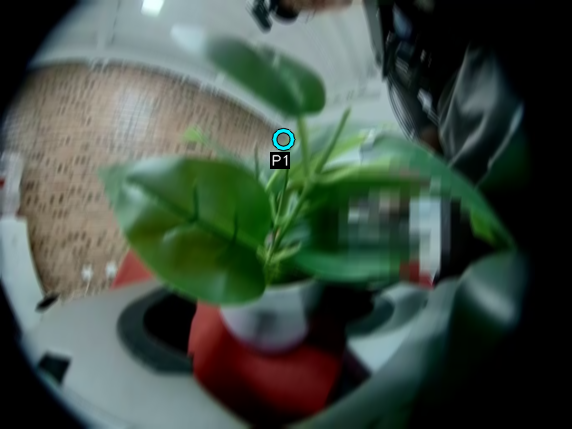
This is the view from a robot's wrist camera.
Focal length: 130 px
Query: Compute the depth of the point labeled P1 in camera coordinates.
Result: Roughly 2.8 m.
